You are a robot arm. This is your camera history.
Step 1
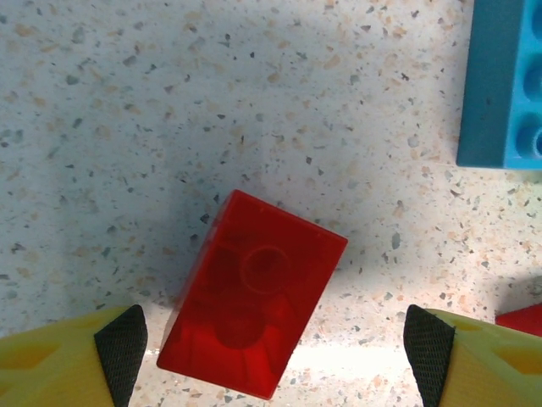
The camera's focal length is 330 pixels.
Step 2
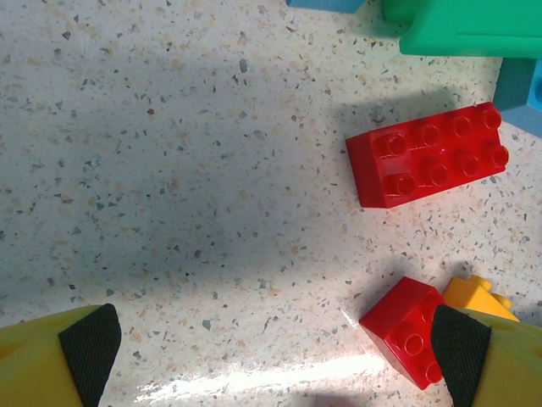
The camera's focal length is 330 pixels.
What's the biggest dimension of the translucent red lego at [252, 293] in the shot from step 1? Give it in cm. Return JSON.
{"result_cm": 4.8}
